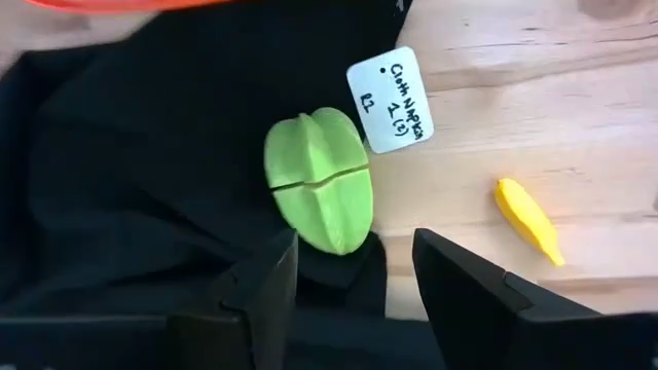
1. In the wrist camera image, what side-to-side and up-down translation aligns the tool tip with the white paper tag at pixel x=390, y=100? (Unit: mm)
The gripper is lined up with the white paper tag at pixel x=390, y=100 once it moves 21 mm right and 39 mm up.
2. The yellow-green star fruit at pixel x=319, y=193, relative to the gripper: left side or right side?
Measured against the claw, the yellow-green star fruit at pixel x=319, y=193 lies left.
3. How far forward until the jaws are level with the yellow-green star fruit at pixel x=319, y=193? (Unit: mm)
The approach depth from the fingertips to the yellow-green star fruit at pixel x=319, y=193 is about 49 mm.
